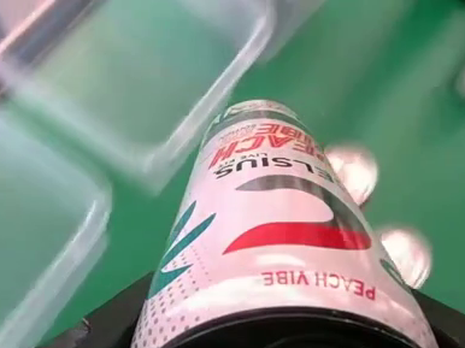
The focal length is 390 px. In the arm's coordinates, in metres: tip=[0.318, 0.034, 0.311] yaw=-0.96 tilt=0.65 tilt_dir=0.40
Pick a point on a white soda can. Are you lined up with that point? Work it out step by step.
White soda can: at (282, 229)
Where the gripper would land if lowered vertically: (267, 288)
Gap right in the image ≈ -0.006 m (measured in the arm's xy plane; from this camera angle, the point appears right of the landing spot)
Gap up in the image ≈ 0.008 m
Image right, in the arm's axes = (cos(yaw), sin(yaw)) = (cos(-0.96), sin(-0.96)) = (0.574, -0.819)
Image up, in the arm's axes = (-sin(yaw), cos(yaw)) = (0.819, 0.574)
Move = gap right · image right + gap up · image up = -0.006 · (0.574, -0.819) + 0.008 · (0.819, 0.574) = (0.003, 0.010) m
Target = tip + move = (0.318, 0.034) + (0.003, 0.010) = (0.321, 0.044) m
Length of the move = √(0.003² + 0.010²) = 0.010 m
Lined up (within 0.02 m)? 0.010 < 0.02, so yes
